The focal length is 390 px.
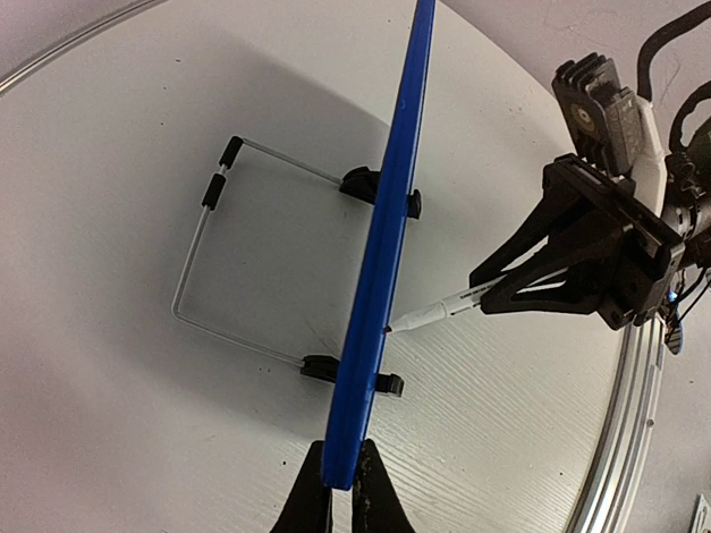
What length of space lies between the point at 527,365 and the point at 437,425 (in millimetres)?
120

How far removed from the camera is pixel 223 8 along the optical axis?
0.365 metres

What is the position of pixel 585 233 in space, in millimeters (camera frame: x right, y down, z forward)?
(120, -17, 176)

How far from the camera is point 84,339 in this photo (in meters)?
0.214

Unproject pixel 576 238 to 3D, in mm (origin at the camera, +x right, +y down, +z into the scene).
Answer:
(115, -14, 178)

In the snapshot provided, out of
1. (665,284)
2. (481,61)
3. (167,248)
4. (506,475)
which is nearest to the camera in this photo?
(665,284)

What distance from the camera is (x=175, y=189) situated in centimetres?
27.4

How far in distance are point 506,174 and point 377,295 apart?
1.385 ft

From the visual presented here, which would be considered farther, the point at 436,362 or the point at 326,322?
the point at 436,362

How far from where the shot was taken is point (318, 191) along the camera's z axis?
1.056 ft

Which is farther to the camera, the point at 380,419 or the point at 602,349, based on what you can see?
the point at 602,349

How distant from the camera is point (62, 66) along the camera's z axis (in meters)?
0.267

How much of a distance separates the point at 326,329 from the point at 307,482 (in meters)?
0.212

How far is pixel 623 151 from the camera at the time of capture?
14.3 centimetres

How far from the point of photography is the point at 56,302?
0.212 meters

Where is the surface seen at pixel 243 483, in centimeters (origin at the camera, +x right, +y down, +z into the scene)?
(-7.4, 14.5, 22.2)

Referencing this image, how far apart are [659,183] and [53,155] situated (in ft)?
1.377

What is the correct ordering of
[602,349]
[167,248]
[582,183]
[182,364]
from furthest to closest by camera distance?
[602,349] > [167,248] > [182,364] > [582,183]

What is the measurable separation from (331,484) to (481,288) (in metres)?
0.156

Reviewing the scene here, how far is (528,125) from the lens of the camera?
49.8cm

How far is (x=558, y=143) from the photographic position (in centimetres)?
51.6

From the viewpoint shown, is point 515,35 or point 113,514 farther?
point 515,35

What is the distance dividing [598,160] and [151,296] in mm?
283
